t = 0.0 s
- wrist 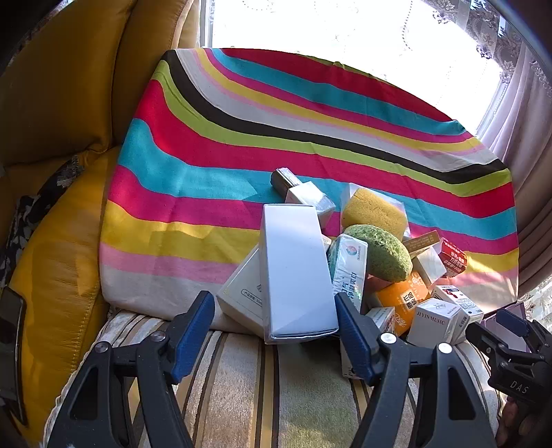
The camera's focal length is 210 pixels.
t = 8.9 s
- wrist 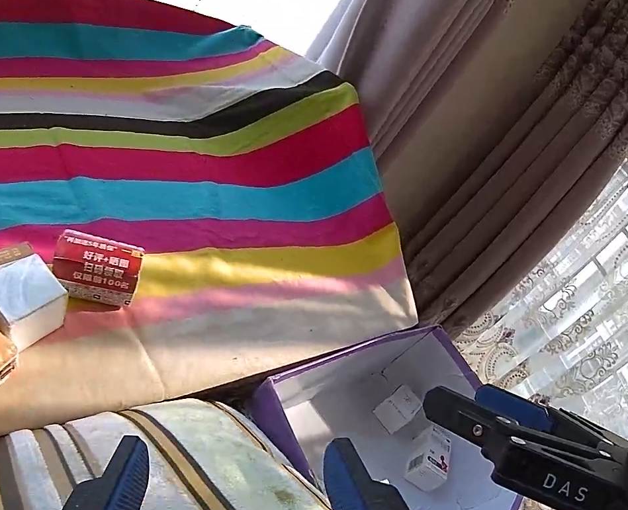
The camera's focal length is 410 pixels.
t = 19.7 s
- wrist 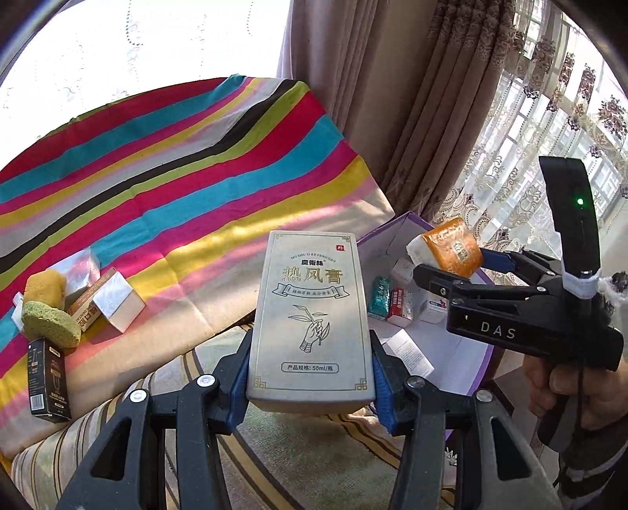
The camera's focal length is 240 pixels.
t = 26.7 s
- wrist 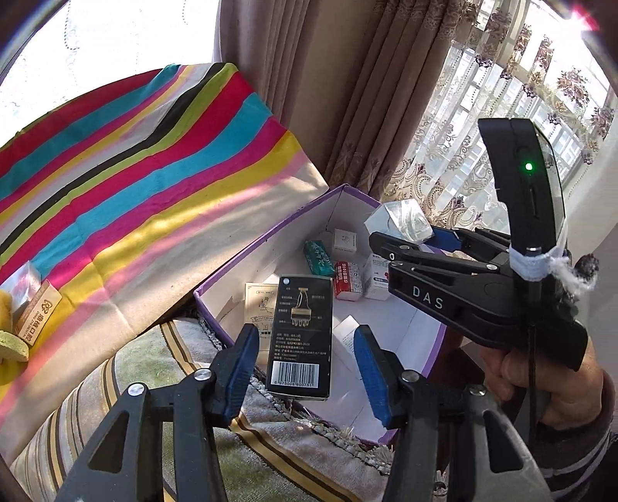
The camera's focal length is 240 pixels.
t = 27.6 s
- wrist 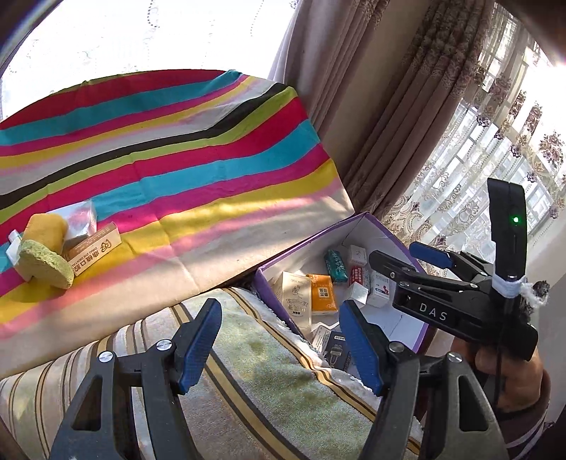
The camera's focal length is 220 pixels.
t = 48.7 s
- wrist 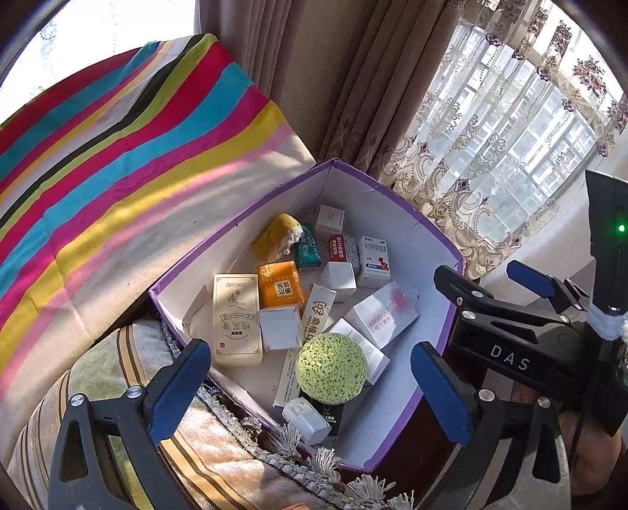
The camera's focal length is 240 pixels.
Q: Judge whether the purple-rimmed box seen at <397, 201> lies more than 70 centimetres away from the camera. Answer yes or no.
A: No.
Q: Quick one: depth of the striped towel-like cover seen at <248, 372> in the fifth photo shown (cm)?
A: 12.8
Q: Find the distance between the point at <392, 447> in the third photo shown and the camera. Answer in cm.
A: 11.3
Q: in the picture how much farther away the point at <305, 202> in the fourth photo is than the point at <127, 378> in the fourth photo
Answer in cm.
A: 21.6
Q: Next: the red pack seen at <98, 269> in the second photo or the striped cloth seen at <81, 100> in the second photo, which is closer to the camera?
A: red pack
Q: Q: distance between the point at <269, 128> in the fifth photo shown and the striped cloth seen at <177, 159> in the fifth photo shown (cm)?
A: 22.2
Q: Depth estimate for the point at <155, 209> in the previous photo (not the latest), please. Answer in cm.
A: 27.5
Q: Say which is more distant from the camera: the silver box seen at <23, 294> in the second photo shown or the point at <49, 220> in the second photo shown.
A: point at <49, 220> in the second photo shown
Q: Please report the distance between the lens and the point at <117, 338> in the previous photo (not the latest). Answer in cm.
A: 13.7
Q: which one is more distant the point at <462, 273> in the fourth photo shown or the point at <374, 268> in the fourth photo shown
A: point at <374, 268> in the fourth photo shown
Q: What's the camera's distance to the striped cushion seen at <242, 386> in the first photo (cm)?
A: 11.2
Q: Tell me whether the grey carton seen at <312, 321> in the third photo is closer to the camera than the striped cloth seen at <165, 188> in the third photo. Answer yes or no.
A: Yes.
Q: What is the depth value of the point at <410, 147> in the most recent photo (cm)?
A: 87.9
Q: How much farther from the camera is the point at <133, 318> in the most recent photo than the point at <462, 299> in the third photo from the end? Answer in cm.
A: 8.8
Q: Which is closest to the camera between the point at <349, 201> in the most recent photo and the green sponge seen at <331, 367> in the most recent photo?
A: green sponge seen at <331, 367> in the most recent photo
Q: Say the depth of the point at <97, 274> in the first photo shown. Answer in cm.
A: 17.3
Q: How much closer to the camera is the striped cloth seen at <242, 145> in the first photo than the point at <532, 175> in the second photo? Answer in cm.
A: 57.5
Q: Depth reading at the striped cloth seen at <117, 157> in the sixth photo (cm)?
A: 24.5
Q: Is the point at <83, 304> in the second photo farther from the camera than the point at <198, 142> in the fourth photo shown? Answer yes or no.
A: No.
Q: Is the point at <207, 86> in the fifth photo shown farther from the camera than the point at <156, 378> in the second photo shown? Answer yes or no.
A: Yes.
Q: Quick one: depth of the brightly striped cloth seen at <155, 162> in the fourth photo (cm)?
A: 32.9
